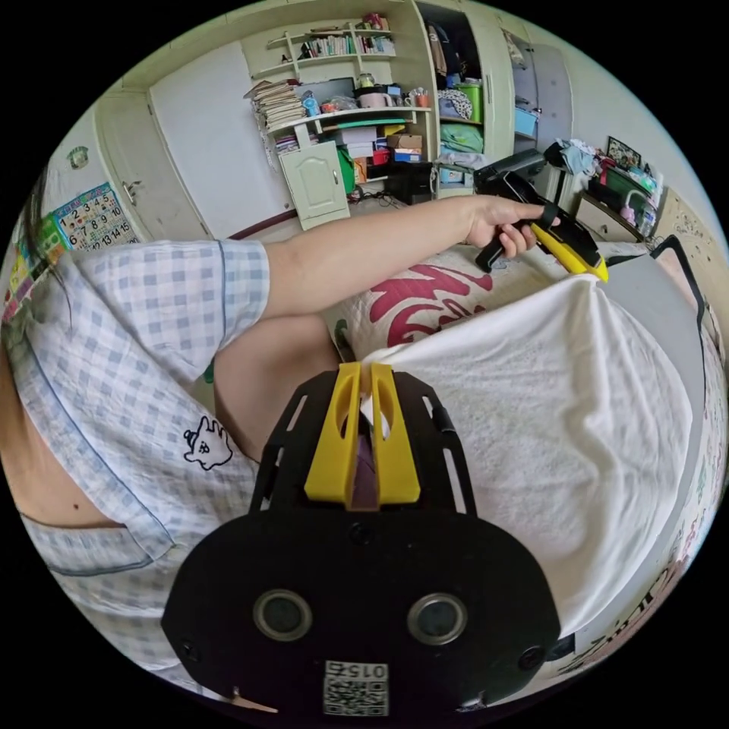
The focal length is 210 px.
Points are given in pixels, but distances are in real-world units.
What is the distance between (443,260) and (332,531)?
0.350 meters

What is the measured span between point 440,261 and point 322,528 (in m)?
0.346

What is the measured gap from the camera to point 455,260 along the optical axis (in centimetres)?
29.2

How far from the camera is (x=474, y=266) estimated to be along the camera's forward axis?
283 mm

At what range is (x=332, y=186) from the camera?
151.9 cm

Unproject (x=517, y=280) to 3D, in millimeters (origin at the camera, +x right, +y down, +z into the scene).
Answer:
(237, -138, 265)

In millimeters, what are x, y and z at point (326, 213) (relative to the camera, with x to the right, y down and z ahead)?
(-365, -1510, 1742)

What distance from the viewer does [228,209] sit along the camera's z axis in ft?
5.729

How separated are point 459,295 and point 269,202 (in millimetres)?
2715

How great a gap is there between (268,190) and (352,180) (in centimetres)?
94.7

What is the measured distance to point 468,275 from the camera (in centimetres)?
27.5

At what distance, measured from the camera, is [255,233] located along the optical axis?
2126mm

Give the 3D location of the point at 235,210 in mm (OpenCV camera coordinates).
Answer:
(-1485, -1820, 1786)

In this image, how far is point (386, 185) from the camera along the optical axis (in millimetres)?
1973

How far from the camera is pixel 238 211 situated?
1.813 metres

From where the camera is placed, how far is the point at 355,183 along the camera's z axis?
1.756 m

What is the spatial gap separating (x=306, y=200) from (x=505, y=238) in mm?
2054
